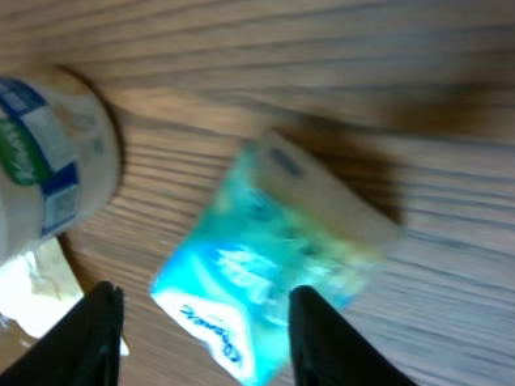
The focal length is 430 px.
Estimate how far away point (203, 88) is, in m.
0.146
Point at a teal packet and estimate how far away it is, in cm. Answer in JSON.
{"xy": [288, 234], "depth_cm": 11.3}
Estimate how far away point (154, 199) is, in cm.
17.3
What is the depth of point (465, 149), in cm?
11.2
